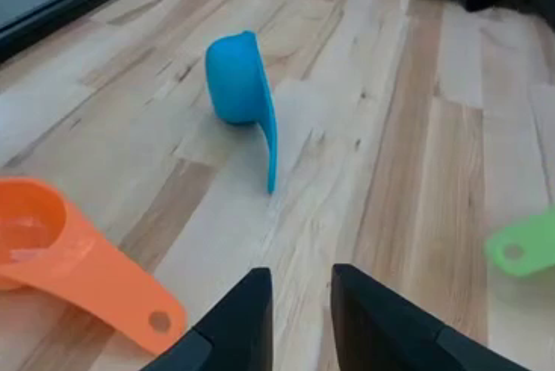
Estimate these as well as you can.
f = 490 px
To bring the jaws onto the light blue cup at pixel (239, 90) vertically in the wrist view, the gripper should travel 1.2 centimeters up.
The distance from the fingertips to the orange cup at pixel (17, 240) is 20.5 centimeters.
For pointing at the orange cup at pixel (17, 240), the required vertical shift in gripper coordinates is down.
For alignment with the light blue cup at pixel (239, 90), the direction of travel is left.
